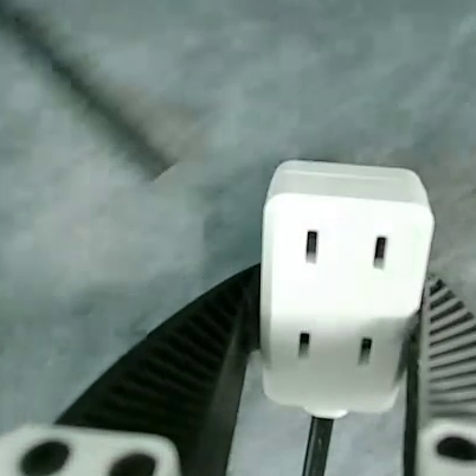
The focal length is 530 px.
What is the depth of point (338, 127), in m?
0.108
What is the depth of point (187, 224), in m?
0.116
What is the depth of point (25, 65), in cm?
9.5
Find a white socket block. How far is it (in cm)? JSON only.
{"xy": [347, 236], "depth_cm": 9.8}
